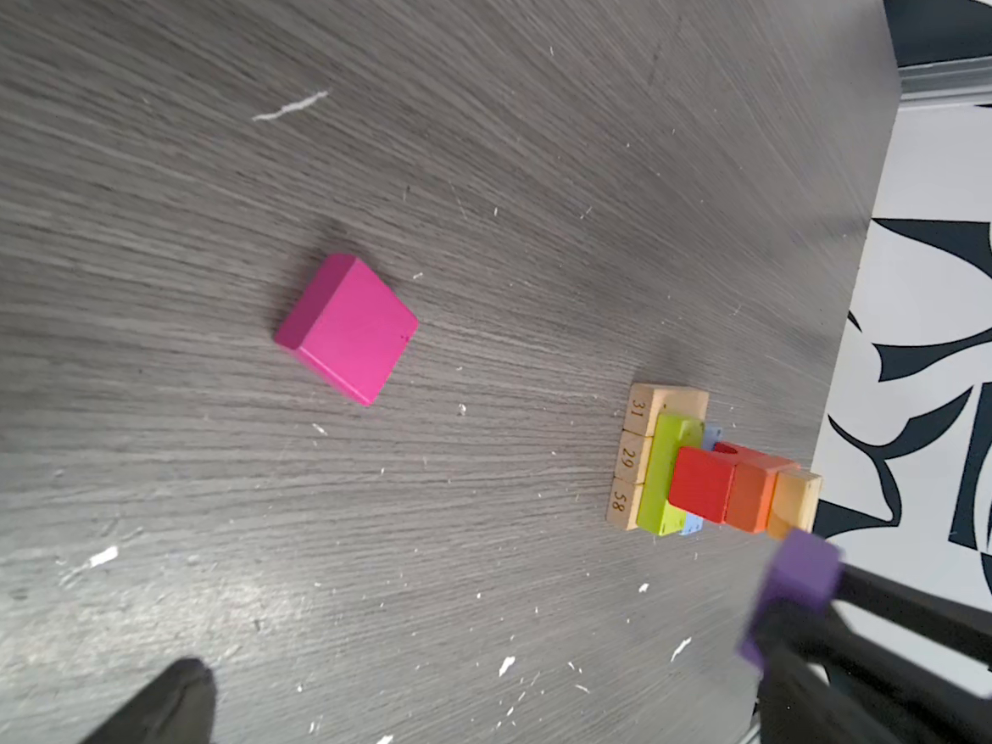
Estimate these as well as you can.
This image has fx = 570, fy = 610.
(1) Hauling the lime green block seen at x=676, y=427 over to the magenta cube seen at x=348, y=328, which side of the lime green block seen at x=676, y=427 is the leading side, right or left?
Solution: Left
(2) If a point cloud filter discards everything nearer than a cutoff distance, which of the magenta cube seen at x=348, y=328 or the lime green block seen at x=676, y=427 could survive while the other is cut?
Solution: The lime green block
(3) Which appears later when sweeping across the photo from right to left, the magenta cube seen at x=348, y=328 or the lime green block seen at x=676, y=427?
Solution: The magenta cube
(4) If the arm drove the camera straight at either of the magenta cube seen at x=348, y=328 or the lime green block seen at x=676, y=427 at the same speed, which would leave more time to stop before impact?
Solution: The lime green block
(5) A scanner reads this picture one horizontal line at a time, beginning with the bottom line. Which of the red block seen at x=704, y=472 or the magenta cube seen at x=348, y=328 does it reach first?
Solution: The red block
